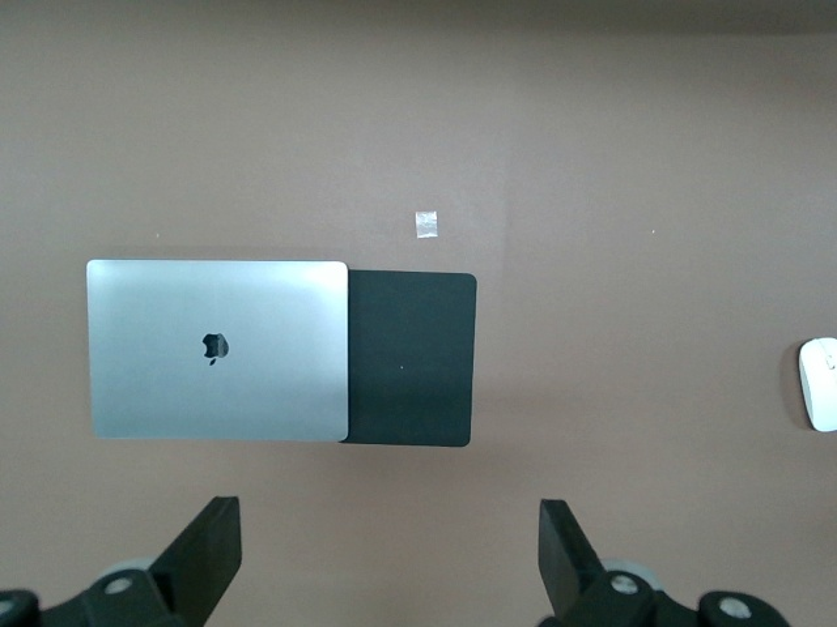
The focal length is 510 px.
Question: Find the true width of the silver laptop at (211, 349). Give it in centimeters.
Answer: 20.8 cm

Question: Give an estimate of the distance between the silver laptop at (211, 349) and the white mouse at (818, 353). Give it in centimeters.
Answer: 70.8 cm

